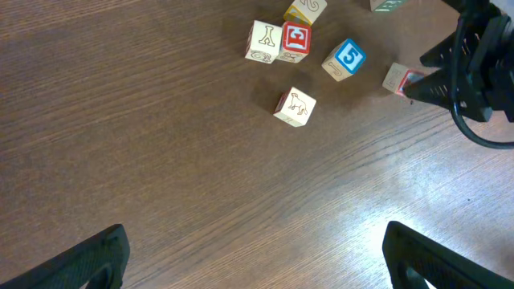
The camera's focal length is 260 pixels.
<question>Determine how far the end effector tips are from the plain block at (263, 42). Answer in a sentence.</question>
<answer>The gap is 0.216 m.</answer>
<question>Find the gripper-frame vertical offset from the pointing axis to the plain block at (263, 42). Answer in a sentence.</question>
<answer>It's 0.050 m up.</answer>
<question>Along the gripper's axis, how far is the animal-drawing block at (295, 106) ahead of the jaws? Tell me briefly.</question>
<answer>Looks like 0.188 m.</answer>
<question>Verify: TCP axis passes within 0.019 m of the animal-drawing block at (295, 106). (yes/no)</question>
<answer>No.</answer>
